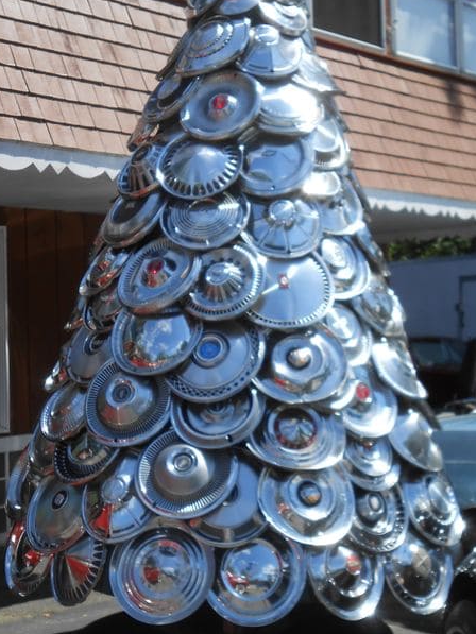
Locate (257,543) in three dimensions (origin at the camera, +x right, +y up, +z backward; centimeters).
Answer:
(9, -100, -511)

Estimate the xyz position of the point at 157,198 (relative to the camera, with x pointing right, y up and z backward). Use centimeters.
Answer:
(-40, 60, -576)

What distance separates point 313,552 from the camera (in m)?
5.13

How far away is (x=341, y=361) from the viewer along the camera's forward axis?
5.42m

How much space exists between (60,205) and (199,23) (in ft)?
13.2

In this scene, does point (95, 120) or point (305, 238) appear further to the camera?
point (95, 120)

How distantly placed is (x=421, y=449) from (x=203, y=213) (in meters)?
1.58

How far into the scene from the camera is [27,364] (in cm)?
990

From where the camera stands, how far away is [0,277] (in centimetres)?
966

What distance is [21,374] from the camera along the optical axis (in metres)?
9.85

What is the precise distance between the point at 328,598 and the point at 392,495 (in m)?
0.65

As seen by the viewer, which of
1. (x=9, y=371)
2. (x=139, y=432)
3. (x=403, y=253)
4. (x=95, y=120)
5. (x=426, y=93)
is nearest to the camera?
(x=139, y=432)

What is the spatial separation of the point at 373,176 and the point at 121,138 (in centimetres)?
303

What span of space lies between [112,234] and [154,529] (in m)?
1.56

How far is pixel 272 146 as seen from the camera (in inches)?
226

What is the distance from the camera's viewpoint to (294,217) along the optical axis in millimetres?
5599

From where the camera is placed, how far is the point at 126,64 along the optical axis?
8395 millimetres

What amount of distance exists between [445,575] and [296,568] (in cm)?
88

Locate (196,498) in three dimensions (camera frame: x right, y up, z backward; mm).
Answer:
(-186, -806, -5142)

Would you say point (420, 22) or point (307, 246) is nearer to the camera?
point (307, 246)

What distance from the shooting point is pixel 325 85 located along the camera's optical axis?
6.04m

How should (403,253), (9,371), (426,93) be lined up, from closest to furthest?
(9,371), (426,93), (403,253)
